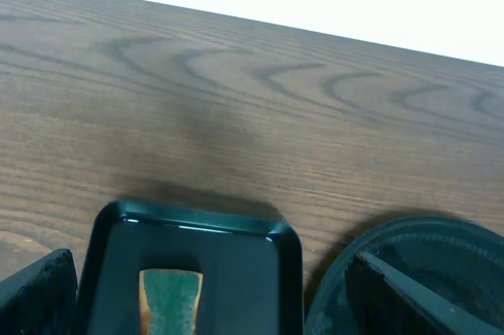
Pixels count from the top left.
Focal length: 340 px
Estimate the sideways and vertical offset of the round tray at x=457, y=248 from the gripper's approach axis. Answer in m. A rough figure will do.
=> right 0.28m; down 0.19m
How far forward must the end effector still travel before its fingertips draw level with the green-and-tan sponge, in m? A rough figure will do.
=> roughly 0.12m
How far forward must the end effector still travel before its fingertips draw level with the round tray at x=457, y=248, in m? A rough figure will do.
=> roughly 0.22m
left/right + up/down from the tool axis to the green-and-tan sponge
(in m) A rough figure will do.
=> left 0.03m; down 0.16m
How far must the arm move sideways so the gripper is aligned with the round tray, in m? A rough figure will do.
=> right 0.28m
